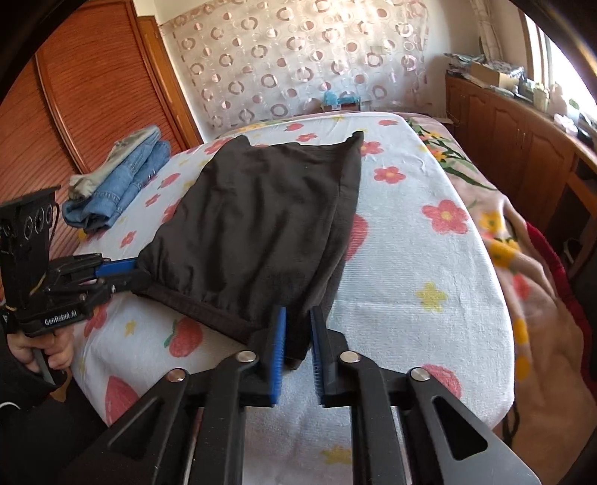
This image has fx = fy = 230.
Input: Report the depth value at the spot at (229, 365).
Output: ~2.7 inches
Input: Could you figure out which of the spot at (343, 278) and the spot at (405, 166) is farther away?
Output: The spot at (405, 166)
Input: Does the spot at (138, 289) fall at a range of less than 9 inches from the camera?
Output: Yep
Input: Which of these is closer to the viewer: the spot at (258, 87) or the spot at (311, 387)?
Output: The spot at (311, 387)
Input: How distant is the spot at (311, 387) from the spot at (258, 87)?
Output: ~82.3 inches
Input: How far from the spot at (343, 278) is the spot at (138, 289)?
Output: ~6.2 inches
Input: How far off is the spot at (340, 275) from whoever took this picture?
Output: ~5.7 inches
